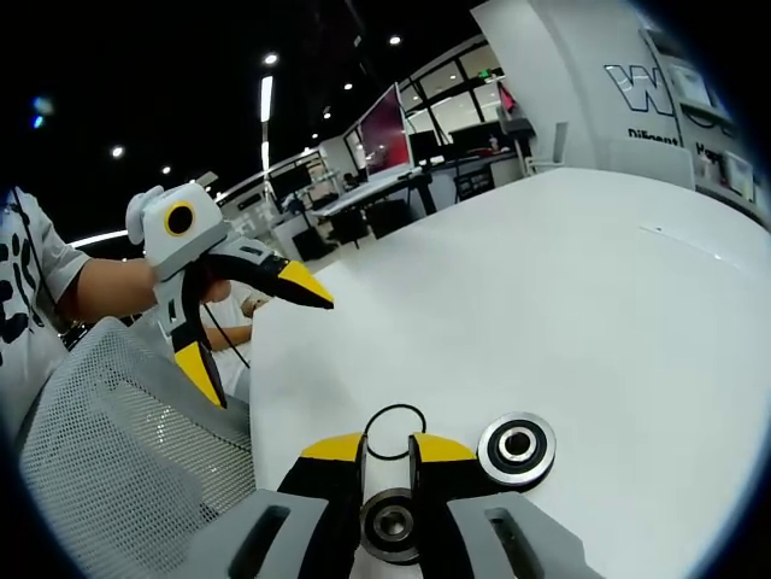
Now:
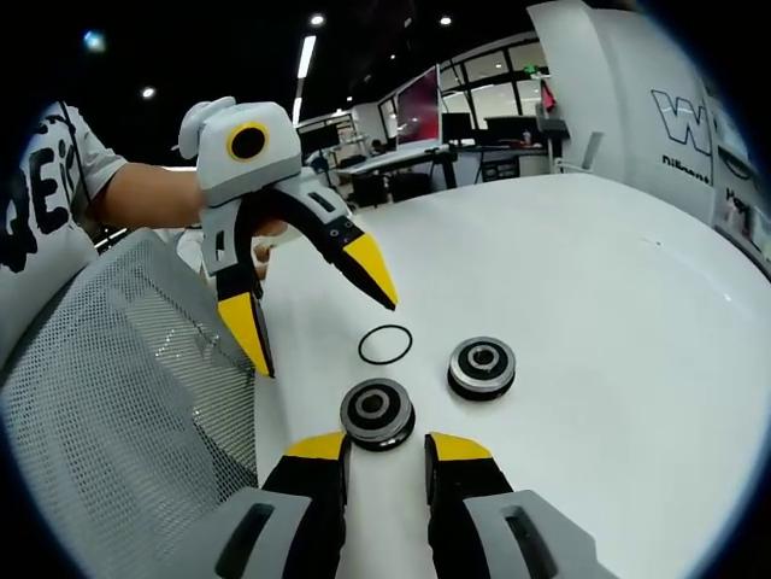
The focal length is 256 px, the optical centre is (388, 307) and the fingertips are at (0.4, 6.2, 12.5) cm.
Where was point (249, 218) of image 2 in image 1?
[197, 285]
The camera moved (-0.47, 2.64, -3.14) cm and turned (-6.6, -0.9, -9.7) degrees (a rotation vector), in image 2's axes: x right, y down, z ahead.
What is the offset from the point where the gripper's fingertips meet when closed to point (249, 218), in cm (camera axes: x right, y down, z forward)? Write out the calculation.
Match in image 1: (197, 285)
Lens distortion: too large to triangulate
Depth ~ 16.9 cm
Right of the camera ~ -10.7 cm
Down from the camera ~ -6.9 cm
From the fingertips = (right, down, depth) - fingertips = (-10.7, -6.9, 16.9) - (0.4, 6.2, 12.5) = (-11.1, -13.1, 4.4) cm
If I closed now, would that point be between the fingertips? no
